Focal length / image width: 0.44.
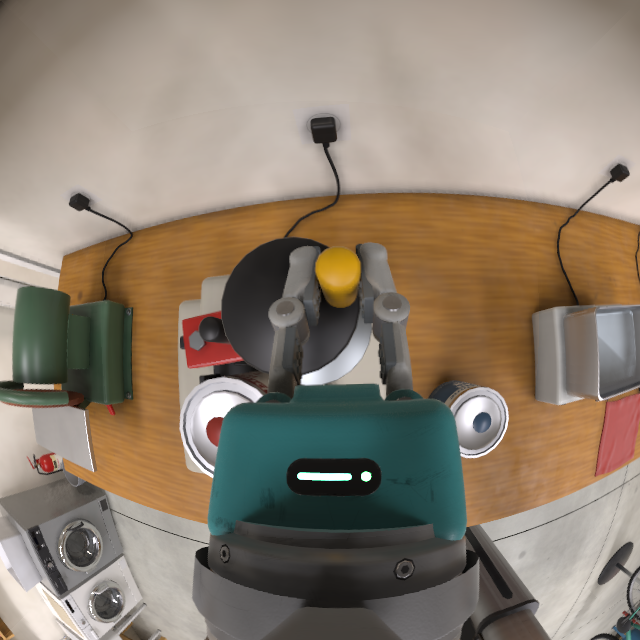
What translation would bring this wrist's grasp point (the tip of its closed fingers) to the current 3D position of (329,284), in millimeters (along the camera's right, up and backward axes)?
(-5, -8, 24)

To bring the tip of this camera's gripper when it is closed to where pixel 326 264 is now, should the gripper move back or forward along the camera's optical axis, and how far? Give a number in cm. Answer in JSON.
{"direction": "back", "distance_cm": 2.4}

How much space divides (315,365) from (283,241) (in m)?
0.065

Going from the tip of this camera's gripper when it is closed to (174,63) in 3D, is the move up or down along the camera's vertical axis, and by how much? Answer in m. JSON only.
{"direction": "up", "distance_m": 0.280}

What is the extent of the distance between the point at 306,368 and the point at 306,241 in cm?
6.4

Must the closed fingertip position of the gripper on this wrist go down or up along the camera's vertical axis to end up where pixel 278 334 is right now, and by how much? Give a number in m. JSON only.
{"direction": "down", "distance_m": 0.025}

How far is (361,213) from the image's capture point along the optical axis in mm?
526

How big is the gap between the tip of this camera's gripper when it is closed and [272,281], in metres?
0.037

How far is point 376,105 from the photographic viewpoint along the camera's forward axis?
0.299 meters

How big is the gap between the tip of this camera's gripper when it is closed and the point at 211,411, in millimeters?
198

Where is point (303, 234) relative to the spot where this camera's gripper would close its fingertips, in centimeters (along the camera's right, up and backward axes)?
(-4.1, 14.9, -41.5)

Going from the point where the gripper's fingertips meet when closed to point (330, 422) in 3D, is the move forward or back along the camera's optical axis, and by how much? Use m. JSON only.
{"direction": "back", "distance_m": 0.061}

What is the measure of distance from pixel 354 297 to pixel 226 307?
0.066m

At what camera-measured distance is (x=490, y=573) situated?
0.514 meters

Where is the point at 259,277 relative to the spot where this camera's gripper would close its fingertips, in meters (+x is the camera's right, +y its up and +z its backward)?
(-0.039, 0.002, -0.020)

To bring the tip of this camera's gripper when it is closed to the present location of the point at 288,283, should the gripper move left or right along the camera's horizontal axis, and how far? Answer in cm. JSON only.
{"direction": "left", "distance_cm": 2.0}

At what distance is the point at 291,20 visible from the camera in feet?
0.546

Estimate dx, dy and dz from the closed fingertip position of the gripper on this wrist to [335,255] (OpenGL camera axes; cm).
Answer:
(-0.3, 0.3, 2.4)

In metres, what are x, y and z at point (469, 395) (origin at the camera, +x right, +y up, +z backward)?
(0.213, -0.108, -0.349)

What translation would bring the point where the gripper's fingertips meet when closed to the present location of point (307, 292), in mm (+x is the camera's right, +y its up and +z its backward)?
(-13, -10, 16)
